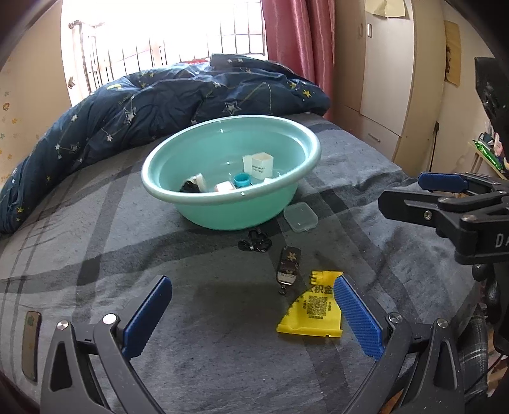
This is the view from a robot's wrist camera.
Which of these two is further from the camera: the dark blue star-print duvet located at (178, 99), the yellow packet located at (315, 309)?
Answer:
dark blue star-print duvet
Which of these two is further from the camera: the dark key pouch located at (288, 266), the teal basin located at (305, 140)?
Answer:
teal basin
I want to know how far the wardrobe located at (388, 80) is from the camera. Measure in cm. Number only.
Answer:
64.1
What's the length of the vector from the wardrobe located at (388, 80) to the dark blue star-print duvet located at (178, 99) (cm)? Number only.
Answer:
104.3
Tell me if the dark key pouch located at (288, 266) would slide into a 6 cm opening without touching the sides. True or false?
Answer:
true
